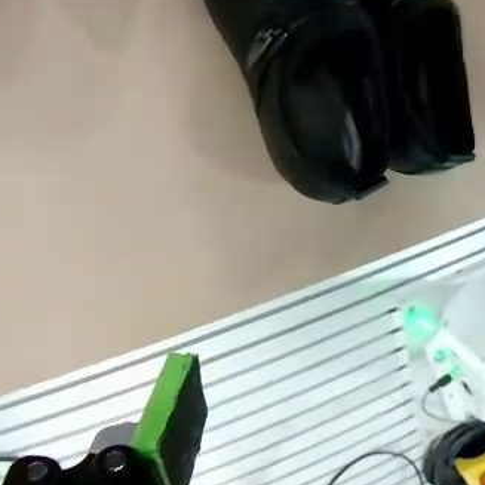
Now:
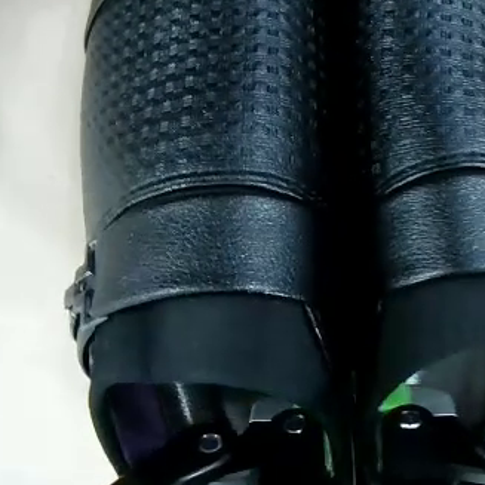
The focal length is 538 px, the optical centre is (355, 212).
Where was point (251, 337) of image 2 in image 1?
[354, 18]
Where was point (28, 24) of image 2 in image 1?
out of view
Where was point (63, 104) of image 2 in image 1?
out of view
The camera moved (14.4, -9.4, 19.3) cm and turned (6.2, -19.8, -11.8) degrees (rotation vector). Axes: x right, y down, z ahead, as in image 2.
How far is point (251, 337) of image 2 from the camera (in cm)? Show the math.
Same point in image 1: (354, 18)
Lens distortion: too large to triangulate
Estimated depth ≈ 10.1 cm
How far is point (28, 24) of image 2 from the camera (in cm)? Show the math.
Same point in image 1: out of view, so can't triangulate
Estimated depth ≈ 17.5 cm
